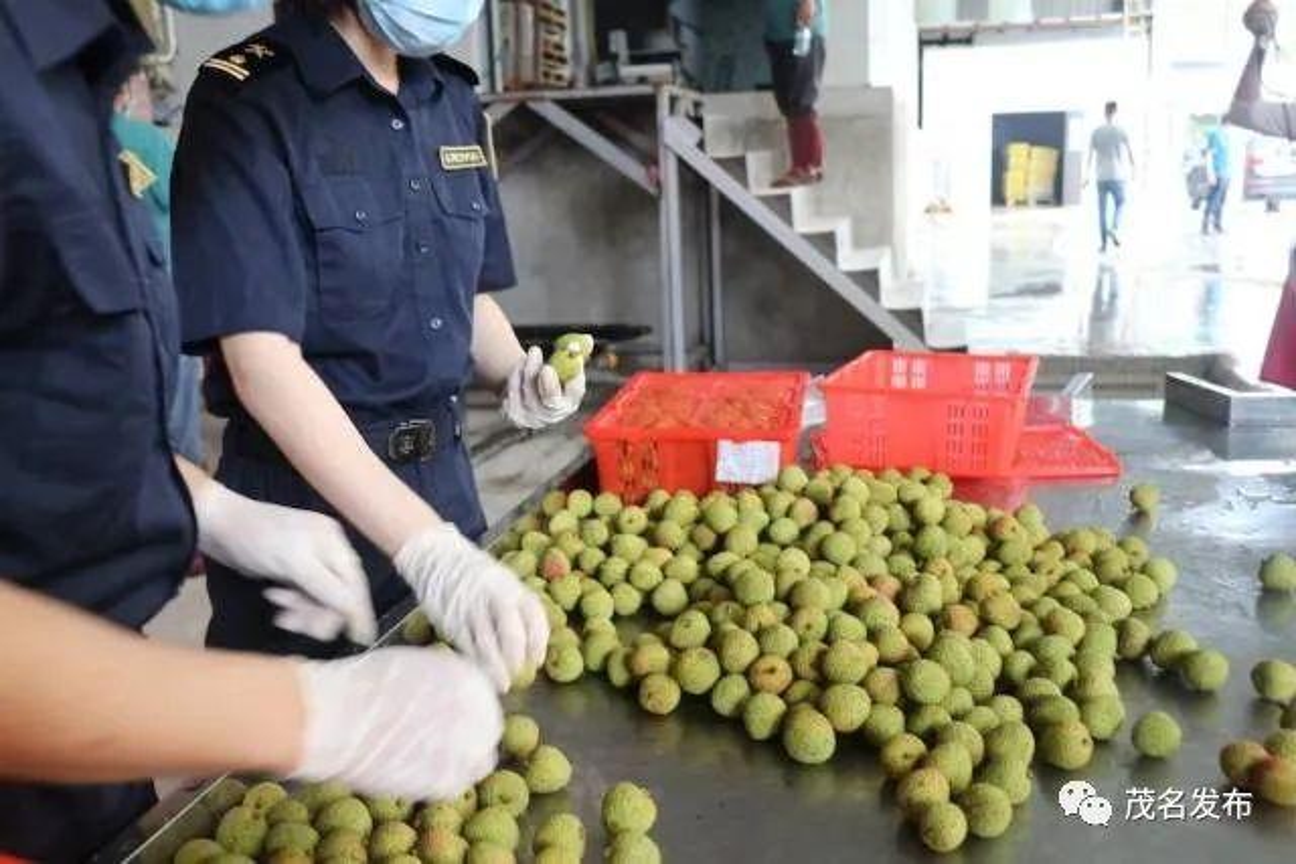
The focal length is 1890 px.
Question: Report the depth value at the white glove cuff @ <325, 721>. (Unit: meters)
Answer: 1.207m.

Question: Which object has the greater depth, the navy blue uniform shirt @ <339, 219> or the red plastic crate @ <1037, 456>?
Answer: The red plastic crate.

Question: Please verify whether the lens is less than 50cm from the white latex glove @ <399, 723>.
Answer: No.

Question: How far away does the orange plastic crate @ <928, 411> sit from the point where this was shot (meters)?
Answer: 1.991m.

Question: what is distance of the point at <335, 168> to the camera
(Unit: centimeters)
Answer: 173.6cm.

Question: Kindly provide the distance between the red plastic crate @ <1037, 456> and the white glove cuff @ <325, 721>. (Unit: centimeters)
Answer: 109.9cm.

